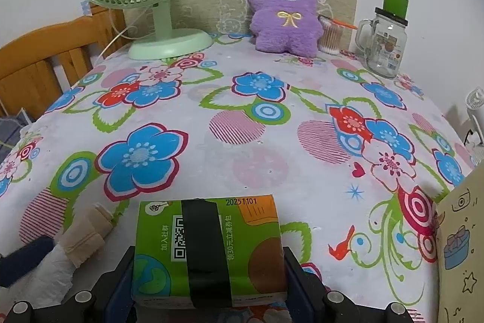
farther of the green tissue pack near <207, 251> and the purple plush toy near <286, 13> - the purple plush toy
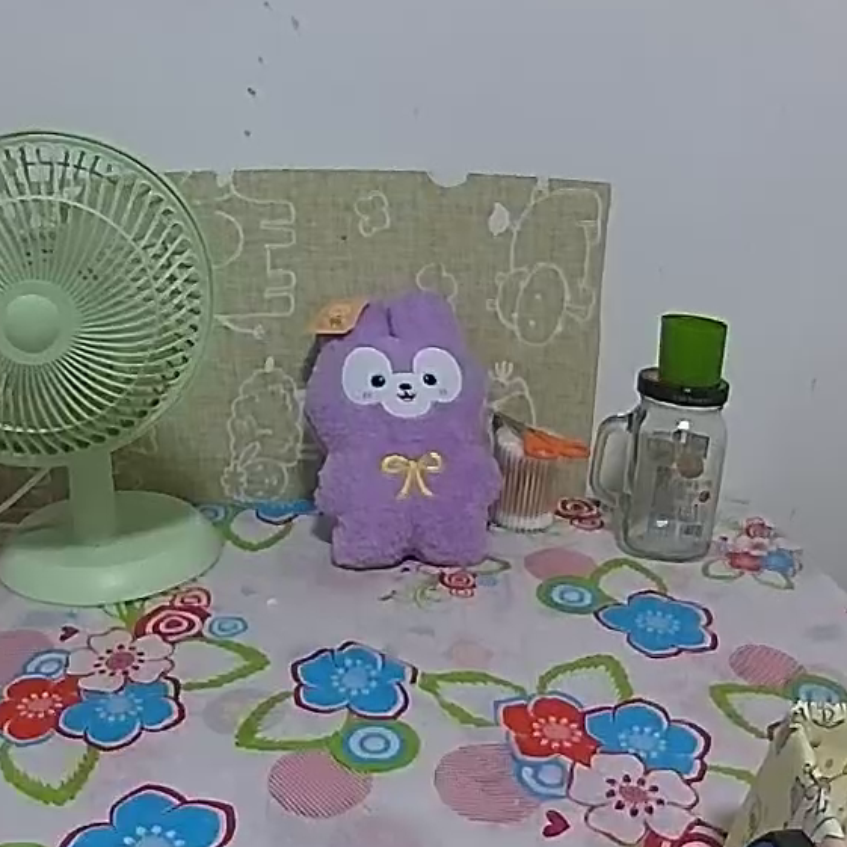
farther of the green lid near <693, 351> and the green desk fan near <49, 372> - the green lid
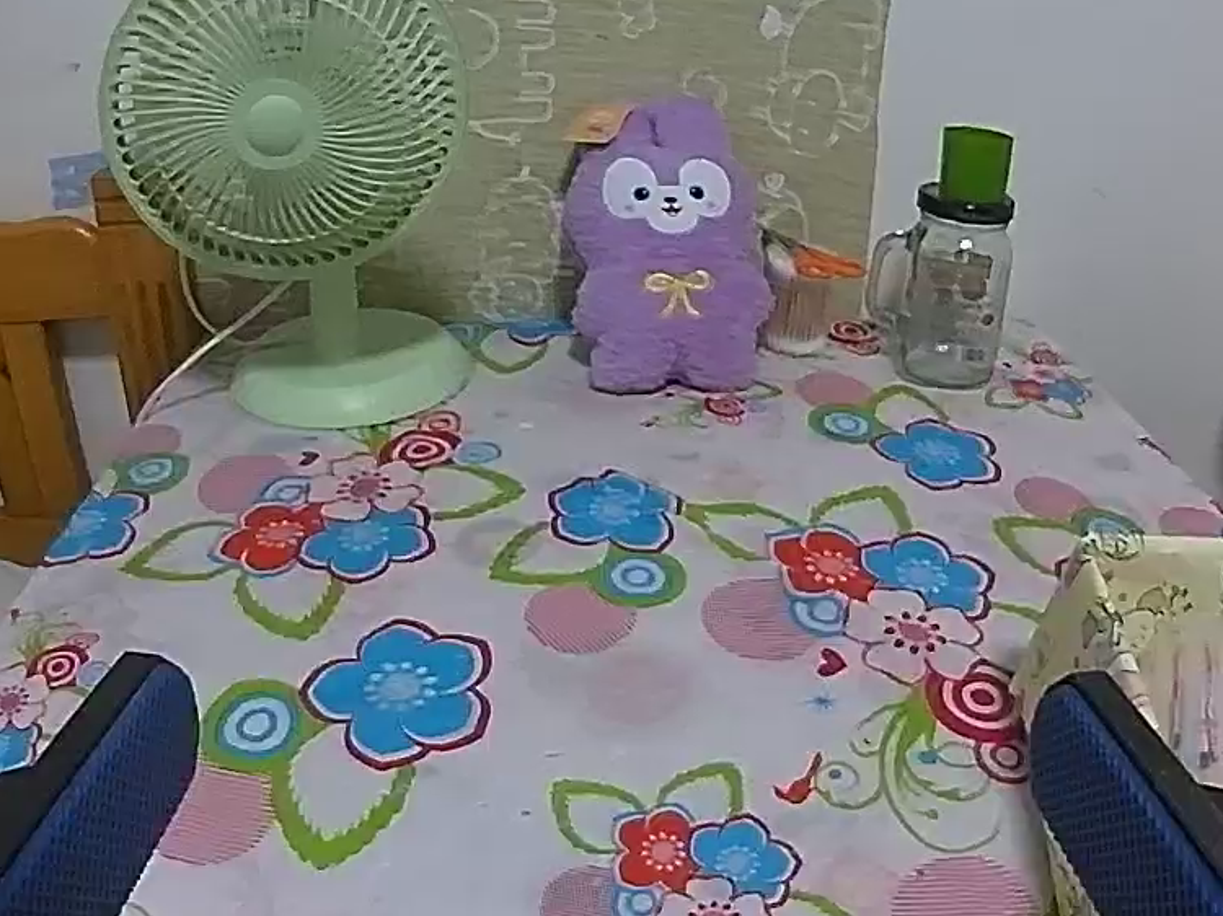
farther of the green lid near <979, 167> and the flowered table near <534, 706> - the green lid
